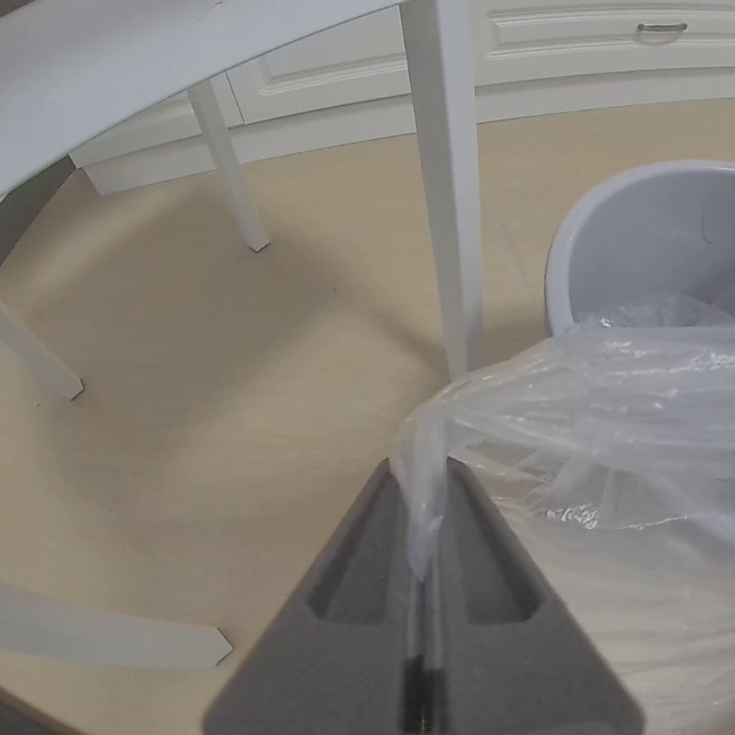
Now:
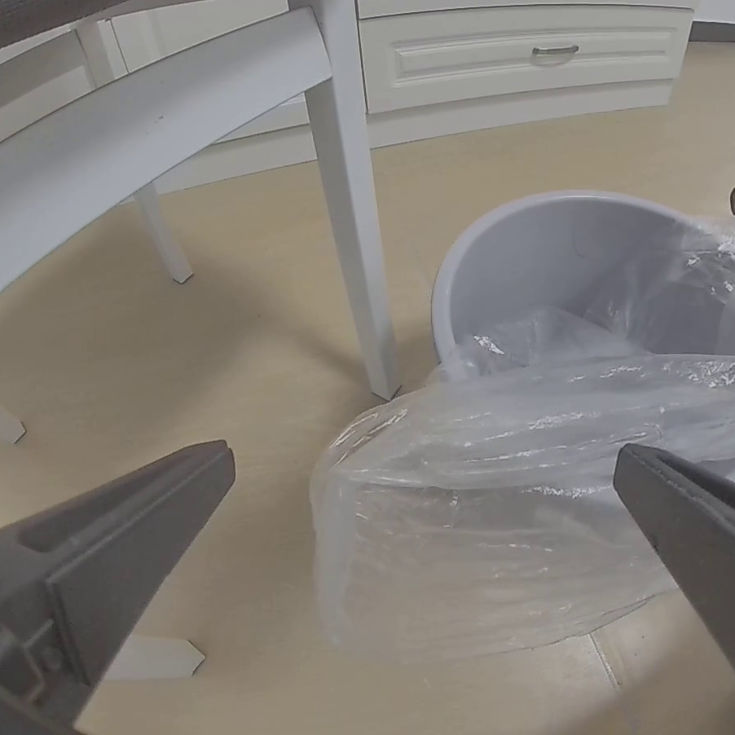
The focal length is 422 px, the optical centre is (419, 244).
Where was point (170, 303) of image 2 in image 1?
[244, 271]
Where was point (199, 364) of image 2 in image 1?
[267, 335]
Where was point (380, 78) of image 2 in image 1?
[475, 50]
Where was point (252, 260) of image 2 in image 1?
[332, 232]
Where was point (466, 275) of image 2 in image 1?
[584, 248]
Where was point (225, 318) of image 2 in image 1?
[299, 289]
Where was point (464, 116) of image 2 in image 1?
[562, 96]
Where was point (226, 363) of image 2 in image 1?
[295, 336]
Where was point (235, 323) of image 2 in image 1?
[309, 296]
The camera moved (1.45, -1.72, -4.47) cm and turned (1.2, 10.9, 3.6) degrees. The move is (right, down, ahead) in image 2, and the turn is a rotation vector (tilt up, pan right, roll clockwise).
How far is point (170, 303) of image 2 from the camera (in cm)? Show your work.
Same point in image 1: (244, 271)
Lens distortion: too large to triangulate
Estimated depth: about 55.5 cm
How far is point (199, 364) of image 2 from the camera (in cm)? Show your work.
Same point in image 1: (267, 335)
Lens distortion: too large to triangulate
Estimated depth: about 47.7 cm
